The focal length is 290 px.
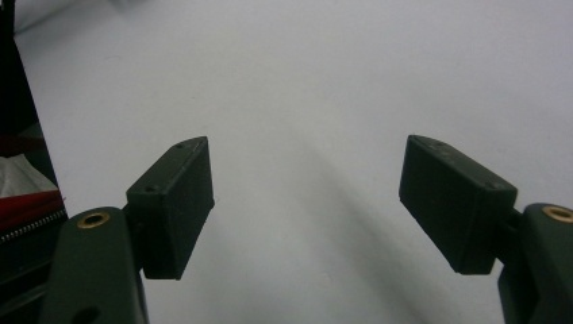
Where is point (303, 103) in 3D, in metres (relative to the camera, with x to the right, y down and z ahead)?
(0.011, -0.038, 0.190)

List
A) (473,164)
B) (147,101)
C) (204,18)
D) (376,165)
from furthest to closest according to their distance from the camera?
1. (204,18)
2. (147,101)
3. (376,165)
4. (473,164)

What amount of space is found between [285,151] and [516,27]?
16.4 cm

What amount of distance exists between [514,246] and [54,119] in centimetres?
31.0

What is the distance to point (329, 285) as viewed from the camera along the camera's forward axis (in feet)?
0.434

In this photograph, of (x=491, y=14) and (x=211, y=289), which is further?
(x=491, y=14)

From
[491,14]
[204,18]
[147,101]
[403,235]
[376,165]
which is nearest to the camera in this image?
[403,235]

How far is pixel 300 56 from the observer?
0.701 ft

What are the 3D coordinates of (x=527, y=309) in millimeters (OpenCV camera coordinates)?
(51, 31, 61)

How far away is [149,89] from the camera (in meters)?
0.235

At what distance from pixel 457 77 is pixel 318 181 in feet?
0.345

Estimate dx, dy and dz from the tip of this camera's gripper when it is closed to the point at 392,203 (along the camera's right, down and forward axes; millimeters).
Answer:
(44, 14, 32)

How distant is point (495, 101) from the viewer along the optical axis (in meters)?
0.160

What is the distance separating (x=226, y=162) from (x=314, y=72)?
8.7cm

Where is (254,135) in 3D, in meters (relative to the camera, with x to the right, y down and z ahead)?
(-0.020, -0.016, 0.186)

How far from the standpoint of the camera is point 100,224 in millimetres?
67

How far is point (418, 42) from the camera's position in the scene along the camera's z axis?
19.4 cm

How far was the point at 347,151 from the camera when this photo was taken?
0.165m

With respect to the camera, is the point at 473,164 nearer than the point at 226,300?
Yes

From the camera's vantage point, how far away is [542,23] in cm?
17.9

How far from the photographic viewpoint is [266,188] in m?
0.165

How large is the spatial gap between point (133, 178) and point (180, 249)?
0.444ft

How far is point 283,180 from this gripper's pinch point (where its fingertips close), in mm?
54

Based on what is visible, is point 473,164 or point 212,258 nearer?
point 473,164

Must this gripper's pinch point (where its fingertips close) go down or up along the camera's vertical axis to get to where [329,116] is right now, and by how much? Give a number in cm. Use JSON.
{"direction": "up", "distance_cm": 3.4}

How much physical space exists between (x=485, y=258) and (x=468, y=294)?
5.7cm

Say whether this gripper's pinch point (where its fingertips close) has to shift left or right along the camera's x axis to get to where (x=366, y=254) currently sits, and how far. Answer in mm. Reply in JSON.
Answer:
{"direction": "right", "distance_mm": 28}
